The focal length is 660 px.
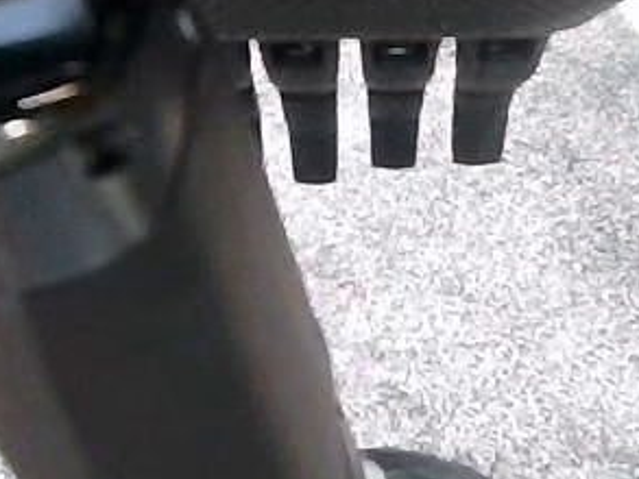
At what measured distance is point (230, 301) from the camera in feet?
0.206

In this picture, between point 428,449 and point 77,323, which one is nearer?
point 77,323

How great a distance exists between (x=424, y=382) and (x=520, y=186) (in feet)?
0.572

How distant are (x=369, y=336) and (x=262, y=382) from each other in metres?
0.422

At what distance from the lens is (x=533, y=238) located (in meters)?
0.508

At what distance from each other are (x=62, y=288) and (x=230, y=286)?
0.58 inches

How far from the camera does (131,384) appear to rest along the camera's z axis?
63 millimetres

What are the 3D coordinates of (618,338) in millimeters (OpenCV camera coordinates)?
(223, 73, 489)

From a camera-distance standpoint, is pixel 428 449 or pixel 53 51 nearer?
pixel 53 51

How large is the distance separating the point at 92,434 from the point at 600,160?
53.5 centimetres

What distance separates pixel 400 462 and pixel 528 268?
17.4cm

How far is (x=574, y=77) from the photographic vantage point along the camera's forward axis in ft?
1.810

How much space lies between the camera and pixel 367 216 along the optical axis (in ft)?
1.681

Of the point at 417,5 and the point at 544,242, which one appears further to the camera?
the point at 544,242

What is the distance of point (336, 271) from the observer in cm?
49.9

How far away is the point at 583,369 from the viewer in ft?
1.581

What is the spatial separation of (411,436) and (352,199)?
0.182 meters

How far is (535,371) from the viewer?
1.576 ft

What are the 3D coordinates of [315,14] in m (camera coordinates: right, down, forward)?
(0.000, -0.024, 0.067)

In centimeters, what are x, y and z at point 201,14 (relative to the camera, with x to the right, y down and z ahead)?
(-1.1, -2.1, 6.0)

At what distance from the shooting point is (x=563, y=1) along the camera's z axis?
0.211ft
